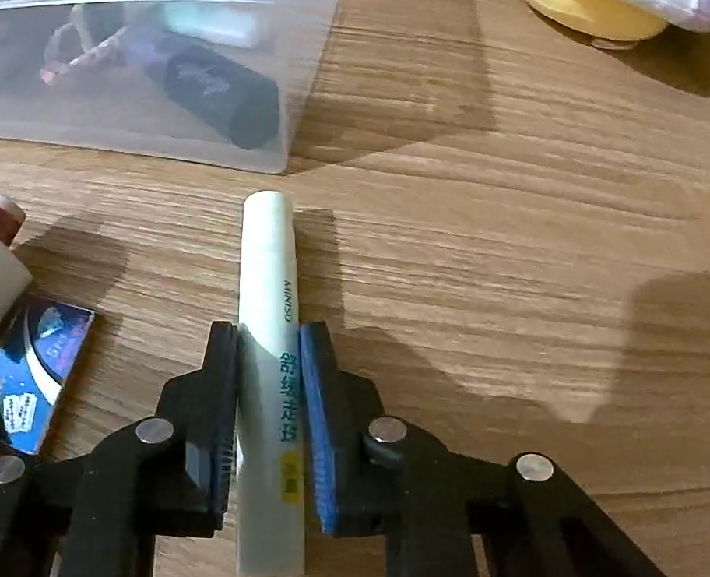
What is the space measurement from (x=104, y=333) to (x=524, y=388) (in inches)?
4.90

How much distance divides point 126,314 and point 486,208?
0.407 ft

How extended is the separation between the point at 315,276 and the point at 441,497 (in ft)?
0.29

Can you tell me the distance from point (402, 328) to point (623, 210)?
105 millimetres

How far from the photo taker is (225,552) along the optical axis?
4.11 inches

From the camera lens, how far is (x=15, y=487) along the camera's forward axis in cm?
5.7

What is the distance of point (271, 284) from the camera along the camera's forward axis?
0.12 metres

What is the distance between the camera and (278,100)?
135 mm

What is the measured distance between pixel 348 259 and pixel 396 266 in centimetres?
1.5

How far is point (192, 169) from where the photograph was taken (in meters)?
0.17

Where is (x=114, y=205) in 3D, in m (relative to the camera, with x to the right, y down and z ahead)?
(-0.085, -0.028, 0.154)

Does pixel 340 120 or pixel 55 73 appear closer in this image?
pixel 55 73

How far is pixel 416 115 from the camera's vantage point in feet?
0.61

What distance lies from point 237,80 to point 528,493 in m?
0.13

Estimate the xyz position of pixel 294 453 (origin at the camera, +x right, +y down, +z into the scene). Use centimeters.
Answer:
(-1.3, 3.9, 10.7)

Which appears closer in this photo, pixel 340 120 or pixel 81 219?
pixel 81 219

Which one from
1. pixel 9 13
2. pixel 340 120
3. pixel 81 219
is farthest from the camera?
pixel 340 120

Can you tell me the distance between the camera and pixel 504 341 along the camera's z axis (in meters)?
0.14

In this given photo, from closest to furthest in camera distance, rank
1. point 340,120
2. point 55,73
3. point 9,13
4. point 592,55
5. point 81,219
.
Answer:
point 9,13
point 55,73
point 81,219
point 340,120
point 592,55

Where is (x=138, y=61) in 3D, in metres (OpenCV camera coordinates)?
(-0.064, -0.069, 0.123)

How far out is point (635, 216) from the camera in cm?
16.7

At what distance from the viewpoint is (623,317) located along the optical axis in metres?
0.14

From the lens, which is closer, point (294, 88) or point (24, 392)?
point (24, 392)
